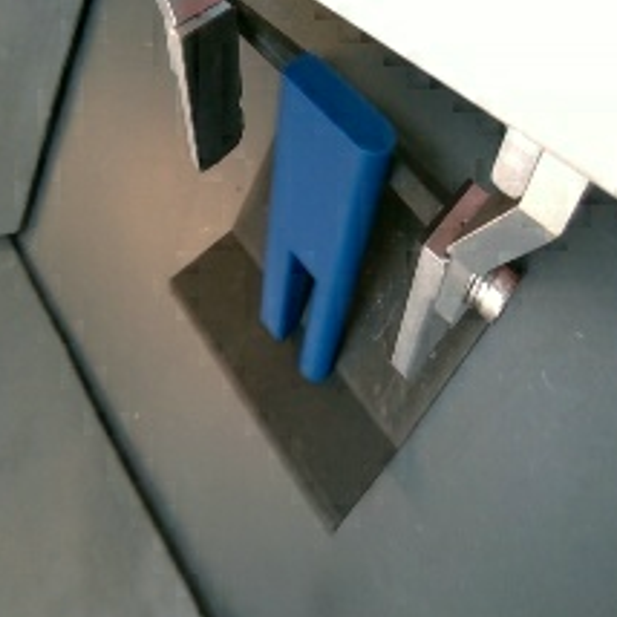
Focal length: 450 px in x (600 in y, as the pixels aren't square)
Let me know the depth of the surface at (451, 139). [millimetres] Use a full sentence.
The surface at (451, 139) sits 189 millimetres from the camera.

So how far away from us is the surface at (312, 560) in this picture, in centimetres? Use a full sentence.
The camera sees the surface at (312, 560) at a depth of 23.3 centimetres.

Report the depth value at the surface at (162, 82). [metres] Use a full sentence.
The surface at (162, 82) is at a depth of 0.268 metres.

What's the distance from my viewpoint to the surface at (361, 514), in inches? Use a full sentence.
The depth of the surface at (361, 514) is 8.6 inches.

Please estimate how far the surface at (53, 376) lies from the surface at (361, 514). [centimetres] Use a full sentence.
The distance separating the surface at (53, 376) and the surface at (361, 514) is roughly 23.4 centimetres.

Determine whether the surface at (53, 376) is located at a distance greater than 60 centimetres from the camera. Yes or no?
No.

